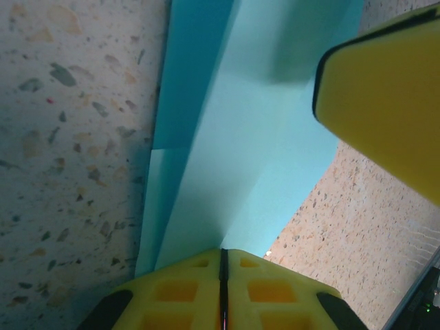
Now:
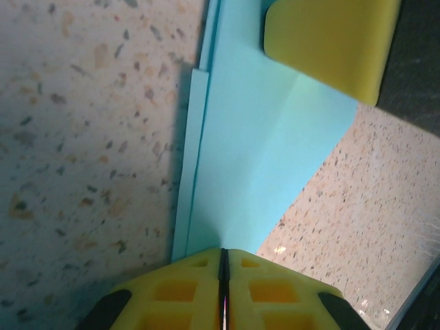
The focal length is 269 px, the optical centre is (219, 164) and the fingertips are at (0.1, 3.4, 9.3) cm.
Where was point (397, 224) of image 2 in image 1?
[380, 250]
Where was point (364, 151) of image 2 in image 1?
[345, 188]
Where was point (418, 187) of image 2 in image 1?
[402, 211]
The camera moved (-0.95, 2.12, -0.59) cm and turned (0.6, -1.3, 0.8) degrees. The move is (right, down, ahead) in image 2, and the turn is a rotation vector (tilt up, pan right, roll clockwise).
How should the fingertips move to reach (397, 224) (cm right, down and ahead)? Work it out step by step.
In image 1: (380, 250)
Lens distortion: small
Corrected for the turn = (380, 250) rotated by (-0.6, 1.3, -0.8) degrees = (390, 252)
Parallax in y = 252 - 224 = 28 px
Pixels from centre = 252 - 164 = 88 px
Depth = (focal length × move down - pixels from centre × move ahead) / parallax = (269 × 2.12 - 88 × (-0.59)) / 28 = (570.28 - (-51.92)) / 28 = 622.2 / 28 = 22.2 cm
Right of the camera ≈ 14.9 cm
Down from the camera ≈ 5.0 cm
From the fingertips = (right, down, depth) - fingertips = (14.9, 5.0, 22.2) - (0.1, 3.4, 9.3) = (14.8, 1.6, 12.9) cm
Between the fingers? no
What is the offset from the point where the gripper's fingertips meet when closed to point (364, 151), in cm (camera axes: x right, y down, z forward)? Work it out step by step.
In image 1: (345, 188)
Lens distortion: small
Corrected for the turn = (345, 188) rotated by (-0.6, 1.3, -0.8) degrees = (353, 189)
Parallax in y = 189 - 151 = 38 px
Pixels from centre = 189 - 164 = 25 px
Depth = (focal length × move down - pixels from centre × move ahead) / parallax = (269 × 2.12 - 25 × (-0.59)) / 38 = (570.28 - (-14.75)) / 38 = 585.03 / 38 = 15.4 cm
Right of the camera = (x - centre x) × depth / focal length = (364 - 219) × 15.4 / 269 = 8.3 cm
Down from the camera = (y - centre y) × depth / focal length = (151 - 164) × 15.4 / 269 = -0.7 cm
From the fingertips = (right, down, depth) - fingertips = (8.3, -0.7, 15.4) - (0.1, 3.4, 9.3) = (8.2, -4.1, 6.1) cm
Between the fingers? no
